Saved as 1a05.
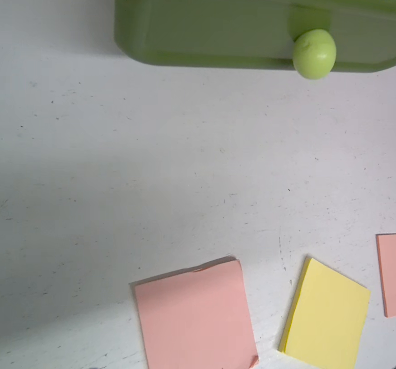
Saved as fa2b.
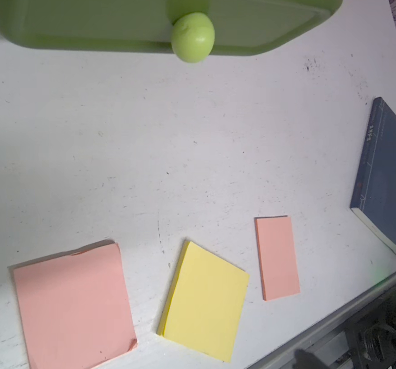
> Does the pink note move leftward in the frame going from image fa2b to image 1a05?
no
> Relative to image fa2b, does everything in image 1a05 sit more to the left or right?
right
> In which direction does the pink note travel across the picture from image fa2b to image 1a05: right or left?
right
